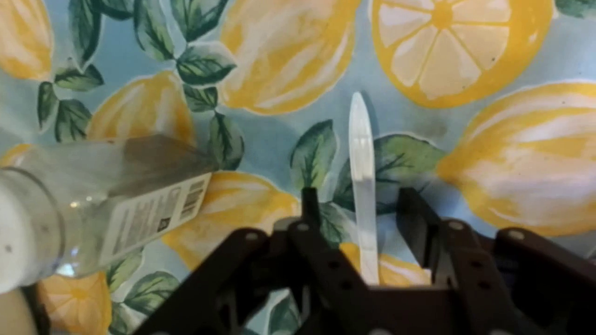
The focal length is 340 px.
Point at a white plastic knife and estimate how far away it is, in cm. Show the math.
Location: (363, 172)
Opposite edges: (352, 189), (375, 187)
Size in pixels = sqrt((375 - 352)^2 + (189 - 187)^2) = 23 px
Physical size ≈ 1.1 cm
Depth = focal length * physical size / size in pixels = 340 * 1.1 / 23 = 16.3 cm
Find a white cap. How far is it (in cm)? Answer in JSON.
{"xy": [16, 232], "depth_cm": 10.4}
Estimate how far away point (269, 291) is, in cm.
12.0
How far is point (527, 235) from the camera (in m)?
0.117
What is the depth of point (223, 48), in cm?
18.1
